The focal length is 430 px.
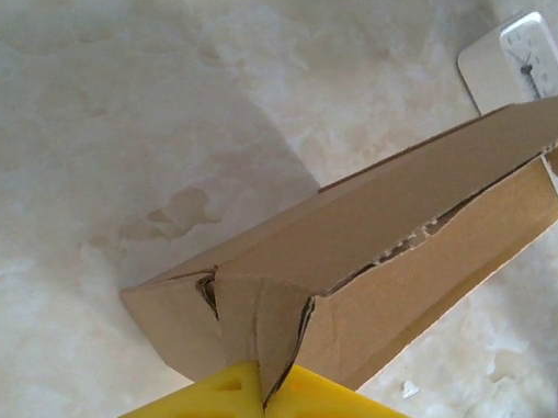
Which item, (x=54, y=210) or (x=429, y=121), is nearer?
(x=54, y=210)

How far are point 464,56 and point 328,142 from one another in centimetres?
17.1

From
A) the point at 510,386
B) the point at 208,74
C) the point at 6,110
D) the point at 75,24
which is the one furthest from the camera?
the point at 510,386

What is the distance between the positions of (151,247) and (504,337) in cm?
31.6

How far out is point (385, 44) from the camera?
0.37m

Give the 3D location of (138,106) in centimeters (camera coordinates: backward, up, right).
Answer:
(-26.2, 6.2, -8.6)

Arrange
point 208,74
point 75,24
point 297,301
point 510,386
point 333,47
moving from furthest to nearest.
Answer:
point 510,386
point 333,47
point 208,74
point 75,24
point 297,301

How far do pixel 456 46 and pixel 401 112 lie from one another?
104mm

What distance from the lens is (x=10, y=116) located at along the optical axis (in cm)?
22.8

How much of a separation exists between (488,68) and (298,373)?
0.38 m

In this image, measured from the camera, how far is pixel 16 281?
0.713 feet

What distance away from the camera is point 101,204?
0.798 ft

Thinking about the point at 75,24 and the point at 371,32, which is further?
the point at 371,32

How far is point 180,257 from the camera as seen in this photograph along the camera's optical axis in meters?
0.26

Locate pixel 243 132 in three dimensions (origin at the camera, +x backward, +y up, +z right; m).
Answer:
(-0.293, 0.051, -0.024)

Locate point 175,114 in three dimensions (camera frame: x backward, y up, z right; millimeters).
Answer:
(-272, 59, -65)

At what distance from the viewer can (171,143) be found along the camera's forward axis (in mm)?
268

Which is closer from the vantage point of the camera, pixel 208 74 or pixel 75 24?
pixel 75 24

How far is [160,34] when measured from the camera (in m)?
0.28

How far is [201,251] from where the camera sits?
0.874 feet

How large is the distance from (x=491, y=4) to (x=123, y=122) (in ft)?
1.27

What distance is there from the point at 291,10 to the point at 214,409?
31.5 cm

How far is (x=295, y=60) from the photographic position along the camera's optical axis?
322mm
